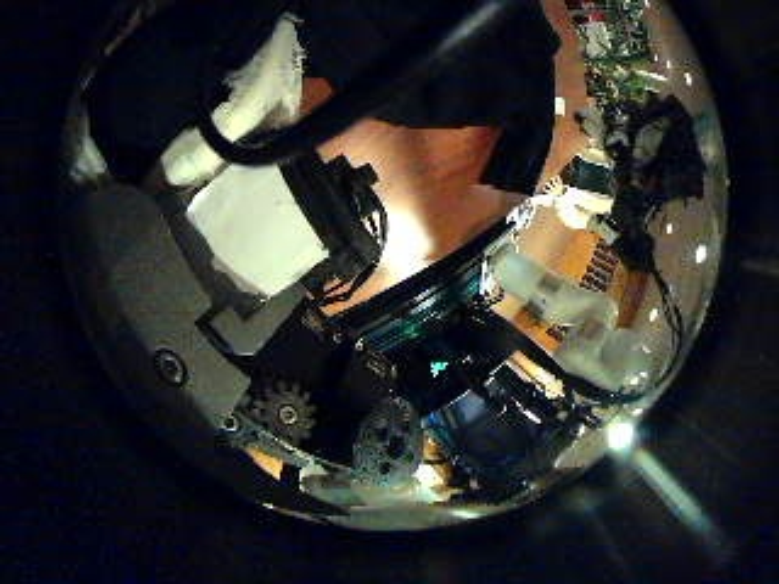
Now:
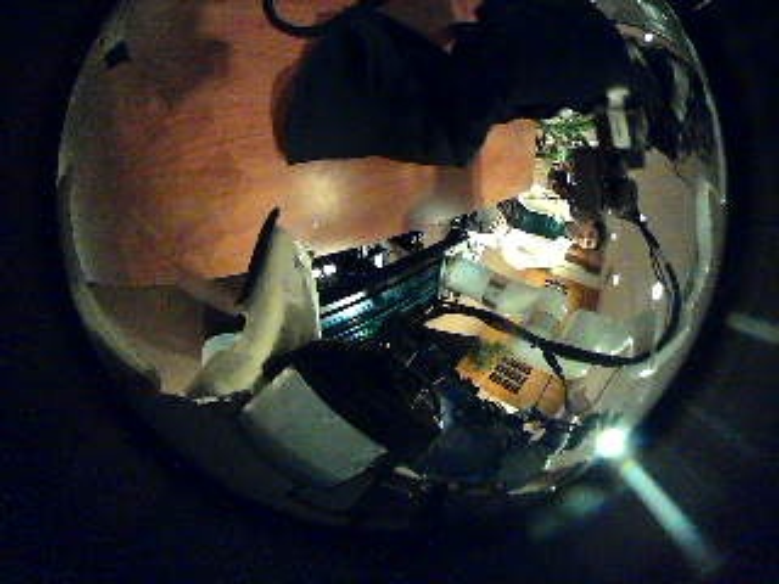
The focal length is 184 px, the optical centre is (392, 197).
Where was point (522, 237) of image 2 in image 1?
[578, 195]
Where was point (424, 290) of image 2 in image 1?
[466, 291]
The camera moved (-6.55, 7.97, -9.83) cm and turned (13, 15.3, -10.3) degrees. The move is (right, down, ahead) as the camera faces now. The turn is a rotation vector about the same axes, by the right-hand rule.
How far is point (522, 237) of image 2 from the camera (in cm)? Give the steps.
Same point in image 1: (578, 195)
Lens distortion: too large to triangulate
Depth by eye ≈ 96.8 cm
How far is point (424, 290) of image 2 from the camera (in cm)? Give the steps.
Same point in image 1: (466, 291)
Lens distortion: too large to triangulate
Depth by eye ≈ 44.0 cm
